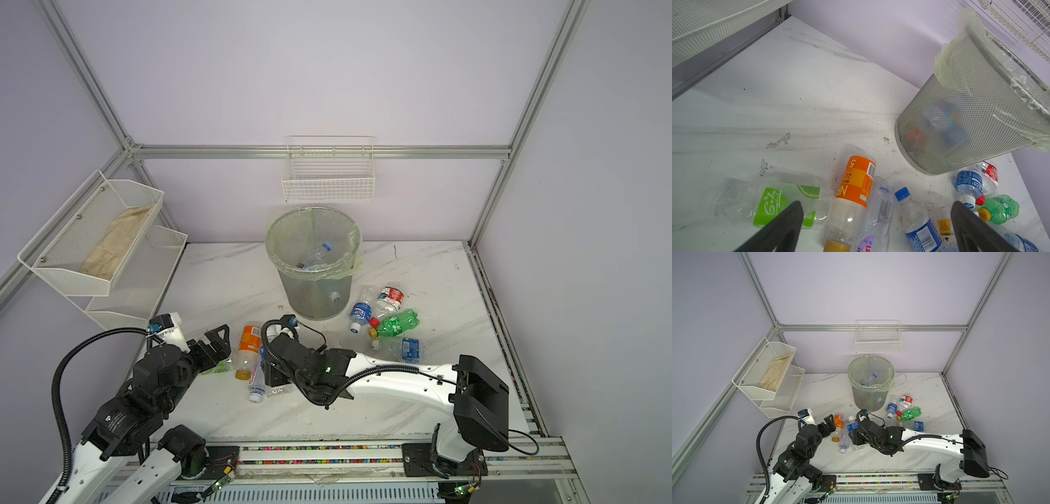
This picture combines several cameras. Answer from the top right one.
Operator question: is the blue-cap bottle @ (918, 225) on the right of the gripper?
Yes
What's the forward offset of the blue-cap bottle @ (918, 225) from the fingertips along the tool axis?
0.109 m
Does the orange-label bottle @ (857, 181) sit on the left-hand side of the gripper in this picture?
Yes
